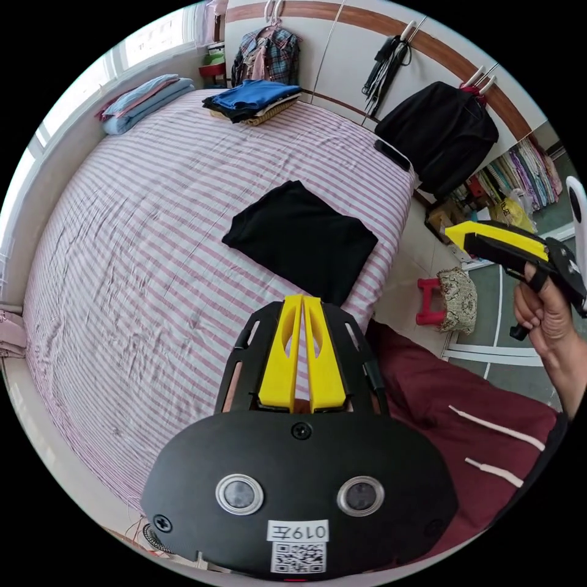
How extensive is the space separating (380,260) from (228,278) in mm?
464

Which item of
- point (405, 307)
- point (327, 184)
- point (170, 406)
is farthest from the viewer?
point (405, 307)

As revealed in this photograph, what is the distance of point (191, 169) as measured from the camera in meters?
0.472

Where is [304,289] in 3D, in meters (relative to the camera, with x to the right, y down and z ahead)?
(0.024, -0.019, 0.460)

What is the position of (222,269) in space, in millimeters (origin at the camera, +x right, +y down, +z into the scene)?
(-200, -73, 449)

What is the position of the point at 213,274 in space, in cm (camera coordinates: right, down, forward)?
(-22.7, -6.0, 44.4)

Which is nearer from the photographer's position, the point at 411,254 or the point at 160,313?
the point at 160,313

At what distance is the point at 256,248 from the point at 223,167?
372mm

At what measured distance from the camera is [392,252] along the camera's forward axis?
0.523 m

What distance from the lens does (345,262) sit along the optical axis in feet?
1.570

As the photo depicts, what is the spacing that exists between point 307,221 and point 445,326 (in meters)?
1.222

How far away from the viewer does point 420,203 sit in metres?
1.416

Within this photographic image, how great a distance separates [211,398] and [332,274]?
0.498 meters

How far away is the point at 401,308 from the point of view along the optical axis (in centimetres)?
124.4

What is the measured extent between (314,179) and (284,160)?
0.459 ft

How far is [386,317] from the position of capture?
121.8cm

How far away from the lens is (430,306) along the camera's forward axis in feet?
4.096

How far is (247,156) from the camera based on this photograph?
1.648 feet

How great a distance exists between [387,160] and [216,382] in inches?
43.86

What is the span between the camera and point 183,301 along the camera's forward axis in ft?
1.396

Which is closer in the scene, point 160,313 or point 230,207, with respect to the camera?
point 160,313

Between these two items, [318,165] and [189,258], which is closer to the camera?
[189,258]

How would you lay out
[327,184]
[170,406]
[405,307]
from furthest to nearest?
1. [405,307]
2. [327,184]
3. [170,406]
